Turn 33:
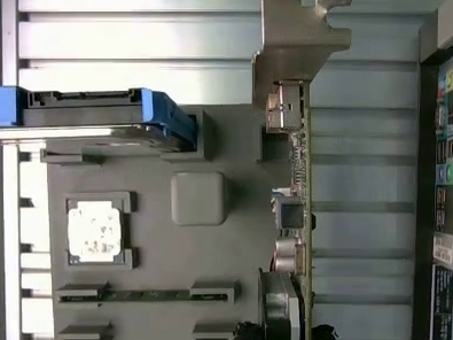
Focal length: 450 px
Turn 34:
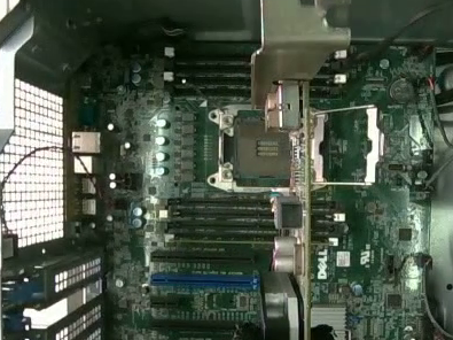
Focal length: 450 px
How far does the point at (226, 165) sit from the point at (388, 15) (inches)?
6.8 in
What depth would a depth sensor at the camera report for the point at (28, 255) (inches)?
12.5 in
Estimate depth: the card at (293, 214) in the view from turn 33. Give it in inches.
5.9 in
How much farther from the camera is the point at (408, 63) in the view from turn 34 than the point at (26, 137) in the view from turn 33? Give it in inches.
5.3 in
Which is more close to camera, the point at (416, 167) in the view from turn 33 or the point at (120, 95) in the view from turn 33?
the point at (120, 95) in the view from turn 33
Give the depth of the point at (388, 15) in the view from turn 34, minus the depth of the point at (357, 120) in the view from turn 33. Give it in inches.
-2.2 in
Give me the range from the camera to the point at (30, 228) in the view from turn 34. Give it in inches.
12.7 in
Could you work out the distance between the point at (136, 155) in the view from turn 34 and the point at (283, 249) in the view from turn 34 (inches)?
10.8 in
